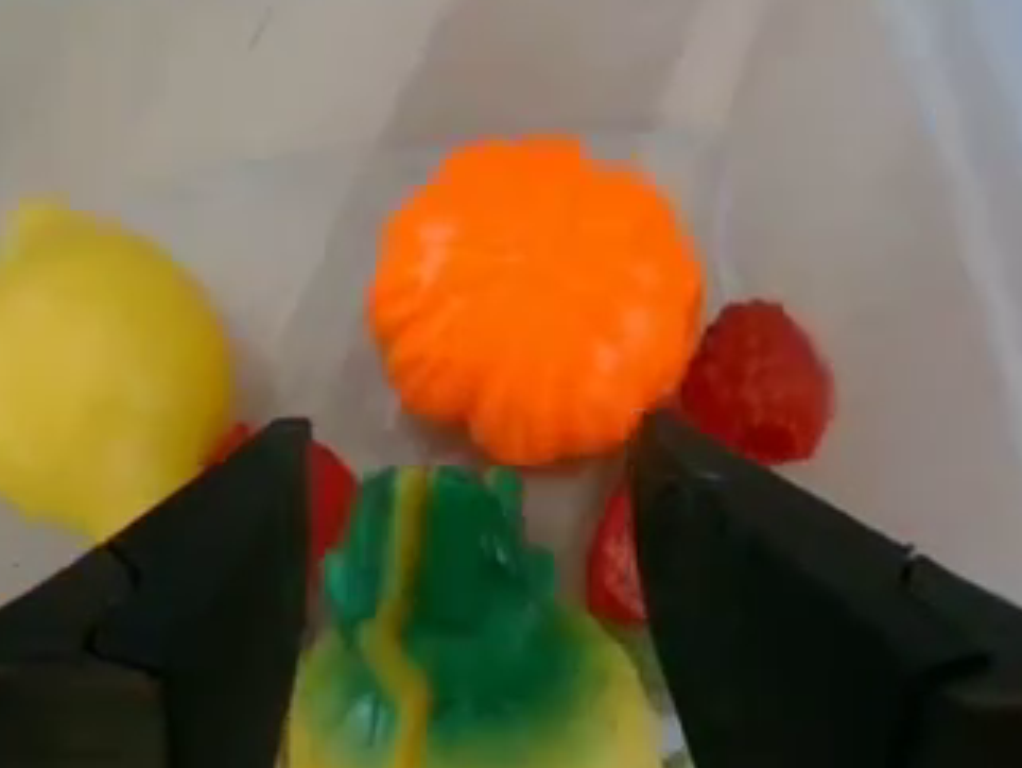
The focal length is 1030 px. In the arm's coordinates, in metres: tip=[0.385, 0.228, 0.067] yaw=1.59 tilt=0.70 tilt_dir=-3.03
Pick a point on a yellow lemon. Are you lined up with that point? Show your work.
Yellow lemon: pixel (90, 368)
Spot straight below the gripper: (480, 471)
Error right in the picture ≈ -0.054 m
Error up in the picture ≈ 0.019 m
Picture right, in the arm's axes = (cos(yaw), sin(yaw)) = (cos(1.59), sin(1.59)) = (-0.019, 1.000)
Picture up, in the arm's axes = (-sin(yaw), cos(yaw)) = (-1.000, -0.019)
Move = error right · picture right + error up · picture up = -0.054 · (-0.019, 1.000) + 0.019 · (-1.000, -0.019) = (-0.018, -0.054) m
Target = tip + move = (0.385, 0.228) + (-0.018, -0.054) = (0.367, 0.174) m
Length of the move = √((-0.018)² + (-0.054)²) = 0.057 m
Lined up (within 0.02 m)? 0.057 ≥ 0.02, so no
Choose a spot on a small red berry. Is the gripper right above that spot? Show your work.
Small red berry: pixel (752, 387)
Spot straight below the gripper: (480, 471)
Error right in the picture ≈ 0.042 m
Error up in the picture ≈ 0.020 m
Picture right, in the arm's axes = (cos(yaw), sin(yaw)) = (cos(1.59), sin(1.59)) = (-0.019, 1.000)
Picture up, in the arm's axes = (-sin(yaw), cos(yaw)) = (-1.000, -0.019)
Move = error right · picture right + error up · picture up = 0.042 · (-0.019, 1.000) + 0.020 · (-1.000, -0.019) = (-0.021, 0.042) m
Target = tip + move = (0.385, 0.228) + (-0.021, 0.042) = (0.364, 0.270) m
Length of the move = √((-0.021)² + 0.042²) = 0.047 m
Lined up (within 0.02 m)? 0.047 ≥ 0.02, so no
